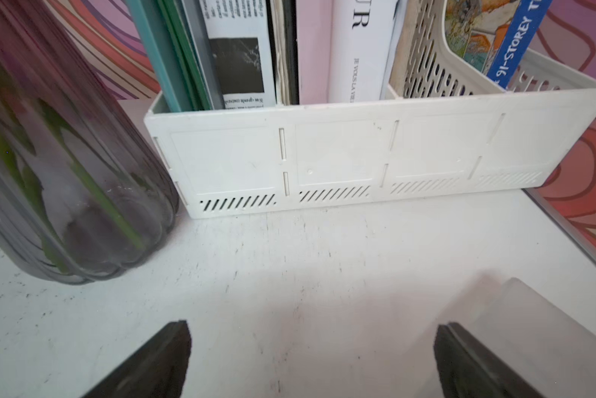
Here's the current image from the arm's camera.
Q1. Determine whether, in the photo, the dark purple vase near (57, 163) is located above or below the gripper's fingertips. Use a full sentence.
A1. In the photo, the dark purple vase near (57, 163) is above the gripper's fingertips.

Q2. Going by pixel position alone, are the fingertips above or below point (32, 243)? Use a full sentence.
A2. In the image, the fingertips are below point (32, 243).

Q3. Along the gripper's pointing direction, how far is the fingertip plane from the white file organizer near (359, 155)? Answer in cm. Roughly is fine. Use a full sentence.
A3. Moving straight along its axis, the tool tip reaches the level of the white file organizer near (359, 155) after 13cm.

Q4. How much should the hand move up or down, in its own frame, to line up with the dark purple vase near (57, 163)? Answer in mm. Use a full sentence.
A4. The TCP, moving up or down in the tool frame to center on the dark purple vase near (57, 163), needs to go 40mm up.

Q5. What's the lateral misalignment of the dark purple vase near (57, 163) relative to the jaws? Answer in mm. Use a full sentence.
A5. The lateral offset of the dark purple vase near (57, 163) from the gripper fingertips is 140mm to the left.

